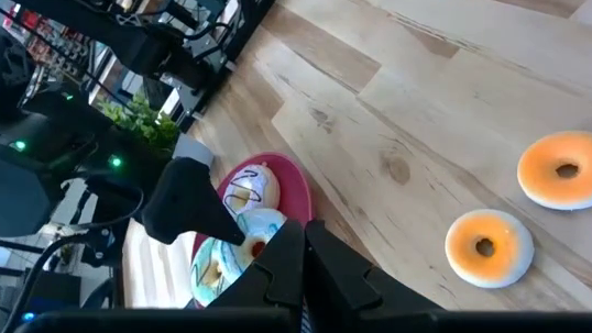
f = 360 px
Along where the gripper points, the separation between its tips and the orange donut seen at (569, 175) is 10.3cm.
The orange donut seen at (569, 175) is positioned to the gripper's right.
